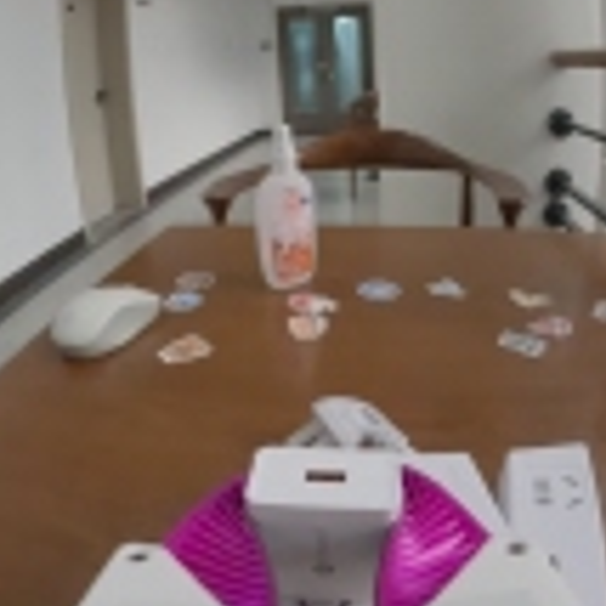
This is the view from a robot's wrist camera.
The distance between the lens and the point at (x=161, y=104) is 151 inches.
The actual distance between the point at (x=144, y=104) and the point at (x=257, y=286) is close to 143 inches.
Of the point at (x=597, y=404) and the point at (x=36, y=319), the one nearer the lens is the point at (x=597, y=404).
